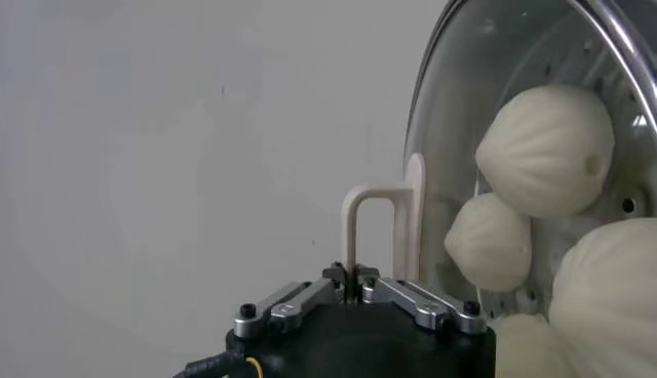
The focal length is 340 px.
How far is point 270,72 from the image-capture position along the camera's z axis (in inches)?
19.30

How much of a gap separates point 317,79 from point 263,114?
0.309 ft

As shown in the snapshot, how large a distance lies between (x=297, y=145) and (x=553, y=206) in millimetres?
366

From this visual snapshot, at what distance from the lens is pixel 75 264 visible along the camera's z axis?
522 mm

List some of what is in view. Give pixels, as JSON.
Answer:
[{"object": "clear glass lid", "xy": [482, 122]}]

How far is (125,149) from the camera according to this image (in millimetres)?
502

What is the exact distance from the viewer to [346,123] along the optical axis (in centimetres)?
49.5

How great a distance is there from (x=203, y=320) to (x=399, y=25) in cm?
53.2

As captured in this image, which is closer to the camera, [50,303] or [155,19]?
[155,19]

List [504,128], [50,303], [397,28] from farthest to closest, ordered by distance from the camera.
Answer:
[50,303] → [397,28] → [504,128]

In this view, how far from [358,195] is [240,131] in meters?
0.322

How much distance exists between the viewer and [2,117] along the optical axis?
0.504 m

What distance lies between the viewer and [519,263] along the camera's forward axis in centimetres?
23.4

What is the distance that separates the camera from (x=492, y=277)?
0.244m

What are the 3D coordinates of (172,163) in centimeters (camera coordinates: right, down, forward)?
(-23.7, -4.2, 50.1)

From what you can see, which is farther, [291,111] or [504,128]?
[291,111]

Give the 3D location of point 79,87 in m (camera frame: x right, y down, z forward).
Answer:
(-0.376, -0.155, 0.497)

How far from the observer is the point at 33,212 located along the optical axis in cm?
51.5
